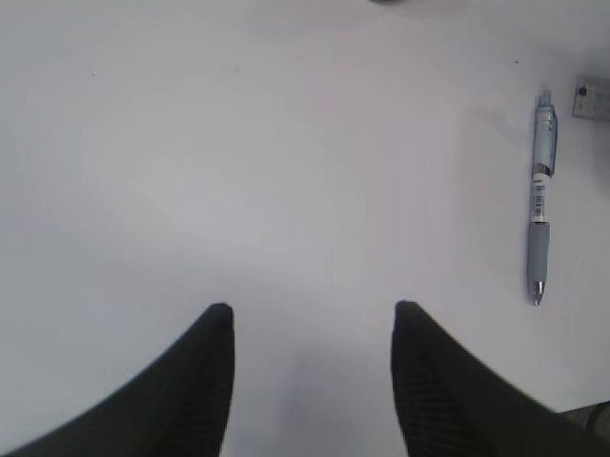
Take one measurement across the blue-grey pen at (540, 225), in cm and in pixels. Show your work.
Actual size ≈ 14.8 cm
Opposite edges: (536, 305), (548, 91)
Size in the image = √((548 − 536)² + (305 − 91)²) = 214 px
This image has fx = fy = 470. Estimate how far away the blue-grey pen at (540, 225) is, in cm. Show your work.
Depth = focal length × actual size / size in the image = 470 × 14.8 / 214 = 32.5 cm
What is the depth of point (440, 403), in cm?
8.4
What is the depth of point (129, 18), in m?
0.309
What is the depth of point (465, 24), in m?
0.334
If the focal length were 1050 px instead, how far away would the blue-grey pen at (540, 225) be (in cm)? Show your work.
Depth = focal length × actual size / size in the image = 1050 × 14.8 / 214 = 72.6 cm
